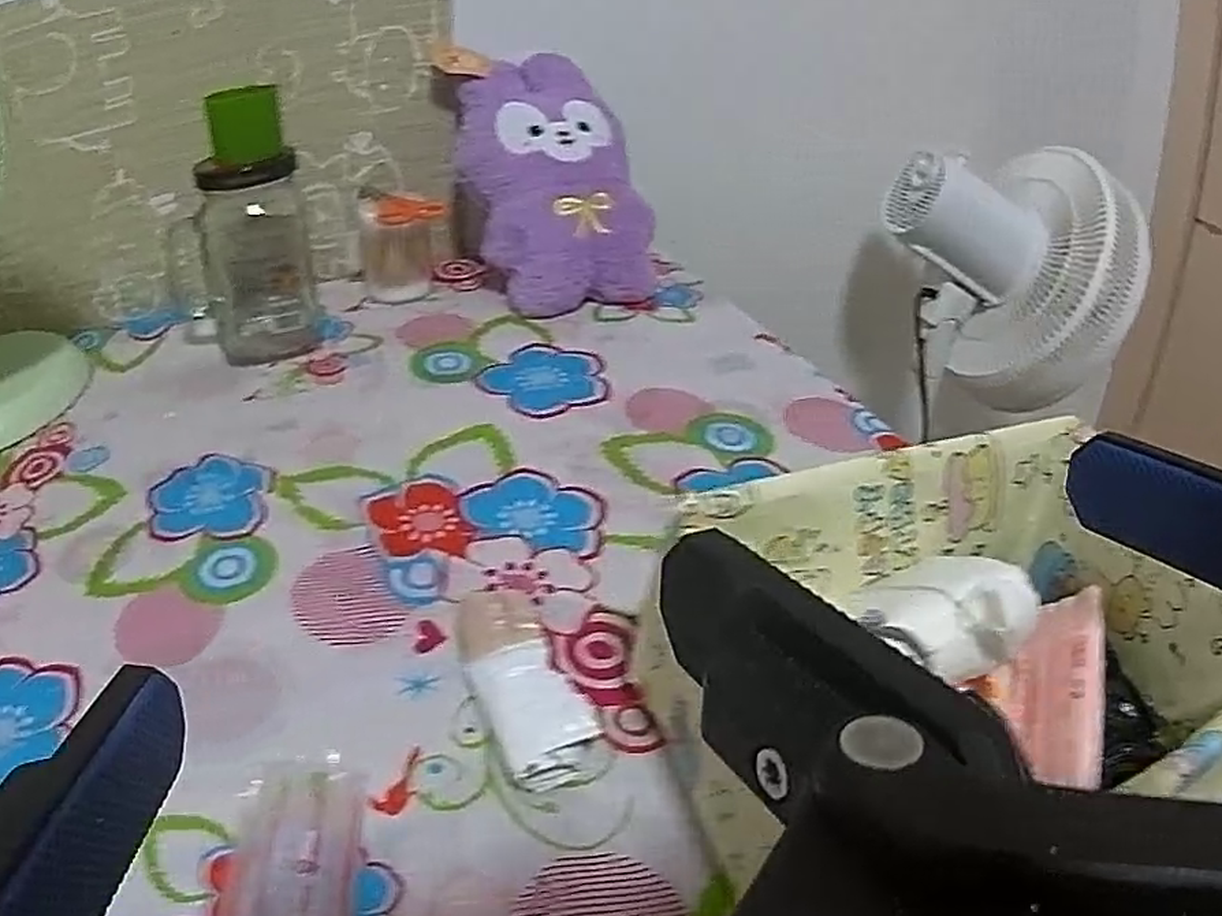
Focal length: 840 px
1. To bring the yellow patterned fabric box at <906, 498> to the green lid, should the robot move it toward the left or the right side of the image?
left
2. Is the small white roll narrow enough to fit in a gripper that opens to 0.74 inches? Return a boolean.
false
3. What depth direction, closer to the camera or farther from it, takes the small white roll to the green lid?
farther
4. If the small white roll stays put, which way does the green lid go to reach it, right or left?
right
5. The small jar is the goal; which way does the small white roll move relative to the camera: farther or closer?
farther
